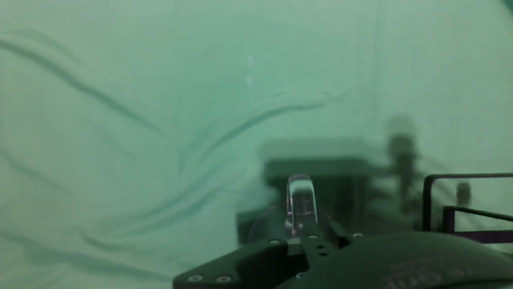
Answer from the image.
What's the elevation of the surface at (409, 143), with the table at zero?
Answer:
~0 millimetres.
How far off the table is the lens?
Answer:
~338 millimetres.
